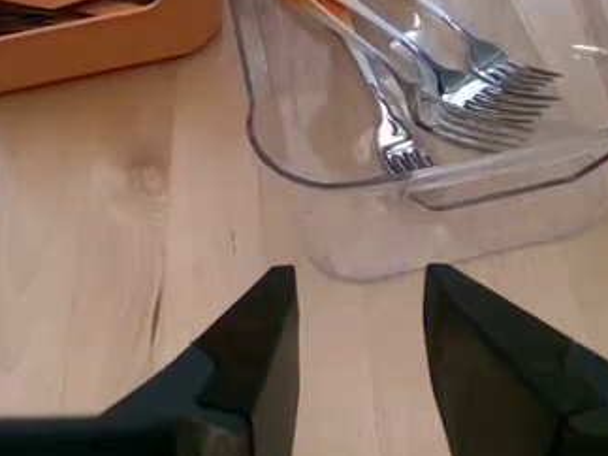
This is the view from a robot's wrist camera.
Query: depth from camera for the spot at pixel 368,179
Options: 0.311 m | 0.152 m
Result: 0.311 m
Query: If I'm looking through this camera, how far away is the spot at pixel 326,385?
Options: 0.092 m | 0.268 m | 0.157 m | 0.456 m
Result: 0.268 m
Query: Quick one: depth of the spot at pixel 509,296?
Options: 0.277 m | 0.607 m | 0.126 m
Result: 0.277 m
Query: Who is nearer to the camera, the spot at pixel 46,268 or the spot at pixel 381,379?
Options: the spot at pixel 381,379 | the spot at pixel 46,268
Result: the spot at pixel 381,379
